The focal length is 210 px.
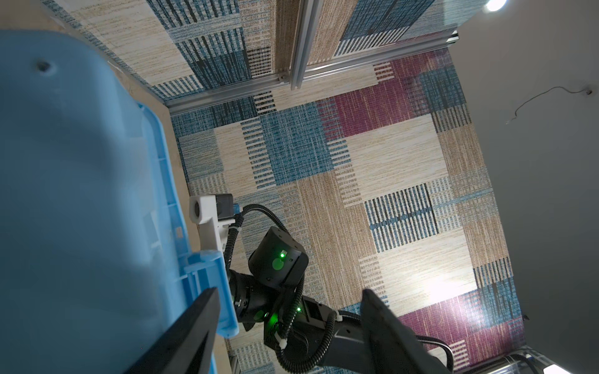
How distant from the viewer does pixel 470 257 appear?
686 mm

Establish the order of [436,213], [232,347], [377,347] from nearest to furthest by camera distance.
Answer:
1. [377,347]
2. [232,347]
3. [436,213]

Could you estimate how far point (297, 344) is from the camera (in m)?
0.27

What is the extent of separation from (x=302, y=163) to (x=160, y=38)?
1.467 ft

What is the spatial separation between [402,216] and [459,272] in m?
0.26

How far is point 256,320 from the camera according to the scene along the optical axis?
285 millimetres

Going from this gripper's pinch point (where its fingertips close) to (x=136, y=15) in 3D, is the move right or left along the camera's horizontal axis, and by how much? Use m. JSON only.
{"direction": "left", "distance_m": 0.257}

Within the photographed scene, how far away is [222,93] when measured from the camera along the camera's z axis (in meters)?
0.65

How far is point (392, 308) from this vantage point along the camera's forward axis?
66.7 centimetres

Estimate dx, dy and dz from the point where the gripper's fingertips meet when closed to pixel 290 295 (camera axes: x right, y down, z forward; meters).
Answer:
(0.004, 0.097, 0.193)

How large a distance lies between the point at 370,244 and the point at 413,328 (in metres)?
0.29

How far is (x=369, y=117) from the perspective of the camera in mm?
690

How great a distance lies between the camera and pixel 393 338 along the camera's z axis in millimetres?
65

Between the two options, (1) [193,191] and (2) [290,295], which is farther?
(1) [193,191]

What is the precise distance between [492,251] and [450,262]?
0.491ft

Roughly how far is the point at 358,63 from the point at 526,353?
102.9 cm

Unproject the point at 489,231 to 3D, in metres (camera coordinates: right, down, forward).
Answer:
(0.671, 0.159, 0.693)

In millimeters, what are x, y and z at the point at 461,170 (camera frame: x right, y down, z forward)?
(581, -33, 697)

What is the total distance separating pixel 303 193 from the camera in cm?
66.8

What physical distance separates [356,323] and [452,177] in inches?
24.09

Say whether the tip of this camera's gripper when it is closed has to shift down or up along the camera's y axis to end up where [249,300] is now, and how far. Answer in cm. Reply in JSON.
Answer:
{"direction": "down", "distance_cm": 9.6}

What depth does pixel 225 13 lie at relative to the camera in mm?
408

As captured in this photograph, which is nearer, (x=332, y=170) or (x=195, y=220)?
(x=195, y=220)

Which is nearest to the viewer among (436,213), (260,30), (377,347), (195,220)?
(377,347)

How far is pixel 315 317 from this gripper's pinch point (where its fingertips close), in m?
0.26

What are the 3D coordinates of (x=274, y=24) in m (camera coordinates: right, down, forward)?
(-0.029, -0.328, 0.471)
